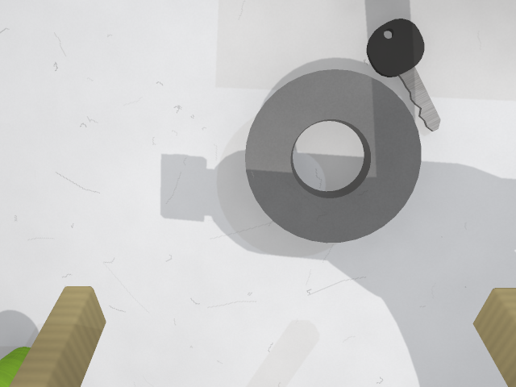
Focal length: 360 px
Prompt: Estimate how much forward motion is left before the fingertips draw even with the roll of tape near (x=377, y=172).
1) 8 cm 2) 4 cm 3) 6 cm
Response: 3

Prompt: How far are the gripper fingertips from the key near (x=403, y=63)?
1) 11 cm 2) 1 cm 3) 3 cm 4) 6 cm
Response: 1

Prompt: Forward distance along the tool axis, fingertips to the surface at (x=318, y=130)?
1) 40 cm 2) 8 cm 3) 18 cm
Response: 2

